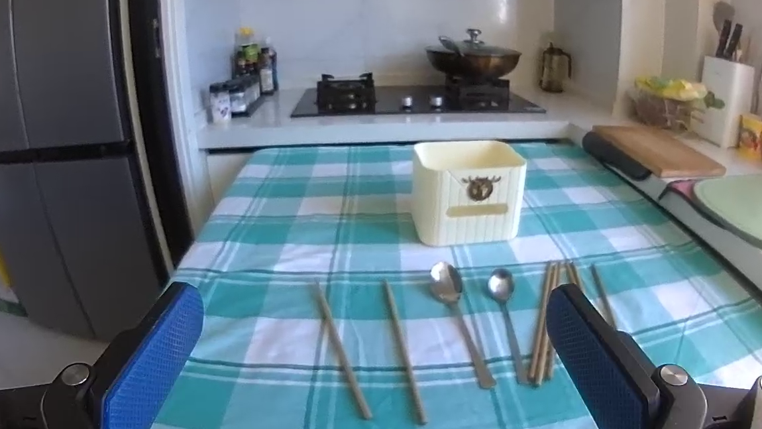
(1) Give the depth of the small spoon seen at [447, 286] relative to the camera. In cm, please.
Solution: 49.6 centimeters.
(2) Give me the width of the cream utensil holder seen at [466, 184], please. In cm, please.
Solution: 16.8 centimeters.
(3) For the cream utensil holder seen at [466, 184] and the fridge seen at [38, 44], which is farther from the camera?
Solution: The fridge.
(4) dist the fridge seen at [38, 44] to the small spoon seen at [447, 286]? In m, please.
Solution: 1.235 meters.
